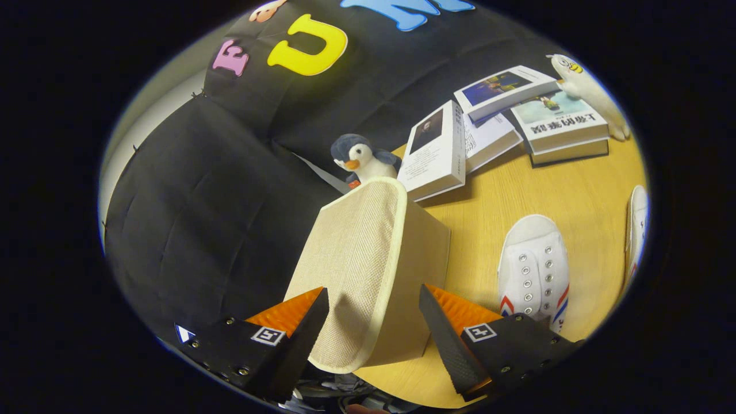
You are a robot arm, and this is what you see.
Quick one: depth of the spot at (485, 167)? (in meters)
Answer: 0.317 m.
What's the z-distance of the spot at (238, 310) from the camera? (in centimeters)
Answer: 66.4 cm.
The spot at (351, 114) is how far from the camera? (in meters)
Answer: 0.701 m.
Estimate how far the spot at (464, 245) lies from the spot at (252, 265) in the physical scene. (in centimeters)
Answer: 97.1 cm.
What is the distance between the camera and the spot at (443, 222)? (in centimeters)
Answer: 34.1 cm.
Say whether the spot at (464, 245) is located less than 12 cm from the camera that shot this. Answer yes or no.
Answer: No.
